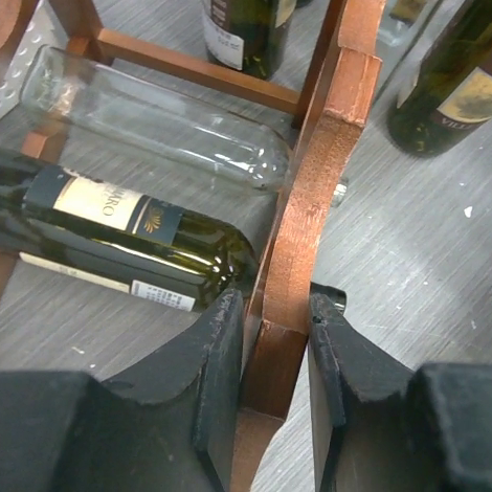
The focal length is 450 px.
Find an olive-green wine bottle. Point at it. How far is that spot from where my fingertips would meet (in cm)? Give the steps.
Where the fingertips would meet: pixel (271, 298), depth: about 14.9 cm
Olive-green wine bottle: pixel (247, 15), depth: about 32.7 cm
Ahead = object depth - fingertip depth = 32.7 - 14.9 = 17.8 cm
Right of the fingertips: about -2.1 cm
Down from the fingertips: about -18.4 cm
Distance = sqrt(ahead^2 + right^2 + down^2) = sqrt(17.8^2 + (-2.1)^2 + (-18.4)^2) = 25.7 cm
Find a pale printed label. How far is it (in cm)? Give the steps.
Position in the image: (144, 290)
Edge pixels: (132, 287), (193, 305)
Apparent size = sqrt((193 - 132)^2 + (305 - 287)^2) = 64 px
Actual size: about 4.5 cm
Distance from the camera = focal length * actual size / apparent size = 450 * 4.5 / 64 = 31.6 cm
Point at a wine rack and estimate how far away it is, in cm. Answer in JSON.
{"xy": [330, 105], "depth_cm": 14.6}
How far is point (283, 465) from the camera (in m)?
0.37
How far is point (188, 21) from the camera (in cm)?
43.4
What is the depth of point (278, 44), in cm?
37.9
